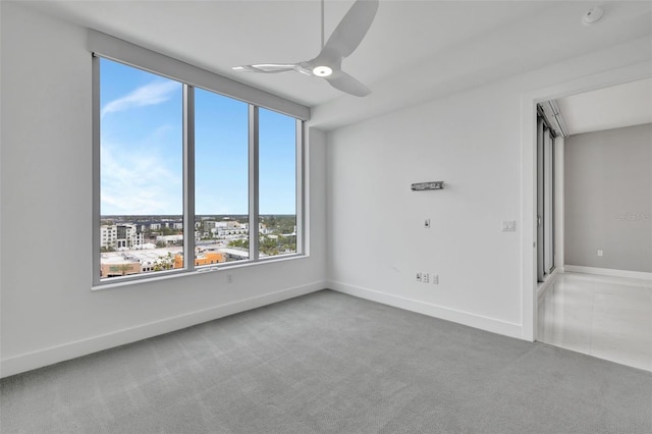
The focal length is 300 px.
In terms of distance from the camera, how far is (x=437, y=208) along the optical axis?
3711mm

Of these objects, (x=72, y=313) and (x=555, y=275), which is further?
(x=555, y=275)

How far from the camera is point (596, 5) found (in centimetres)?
219

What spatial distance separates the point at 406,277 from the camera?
13.1 ft

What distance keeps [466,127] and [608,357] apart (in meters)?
2.56

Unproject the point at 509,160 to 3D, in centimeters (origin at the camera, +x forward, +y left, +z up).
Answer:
(312, -194, 60)

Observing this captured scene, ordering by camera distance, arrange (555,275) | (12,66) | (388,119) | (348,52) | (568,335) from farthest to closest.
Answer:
(555,275) > (388,119) > (568,335) > (12,66) > (348,52)

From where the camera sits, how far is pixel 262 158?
14.2 ft

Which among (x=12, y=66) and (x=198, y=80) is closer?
(x=12, y=66)

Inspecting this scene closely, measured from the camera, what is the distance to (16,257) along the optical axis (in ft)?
7.86

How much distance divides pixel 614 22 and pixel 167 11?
3.50 m

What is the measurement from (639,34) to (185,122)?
429 centimetres

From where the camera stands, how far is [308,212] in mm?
4832

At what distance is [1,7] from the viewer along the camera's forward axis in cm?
233

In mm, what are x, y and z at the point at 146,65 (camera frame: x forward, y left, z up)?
(3025, 1834, 1543)

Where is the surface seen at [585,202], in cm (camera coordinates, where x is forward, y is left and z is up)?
(596, -521, 30)

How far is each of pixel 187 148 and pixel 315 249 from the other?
7.97 ft

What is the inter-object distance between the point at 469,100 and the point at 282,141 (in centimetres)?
263

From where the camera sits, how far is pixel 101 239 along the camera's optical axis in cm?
292

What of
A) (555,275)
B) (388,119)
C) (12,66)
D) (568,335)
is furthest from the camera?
(555,275)

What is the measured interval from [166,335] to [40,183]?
71.3 inches

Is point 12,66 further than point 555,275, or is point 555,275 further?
point 555,275

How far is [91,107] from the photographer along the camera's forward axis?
2766mm
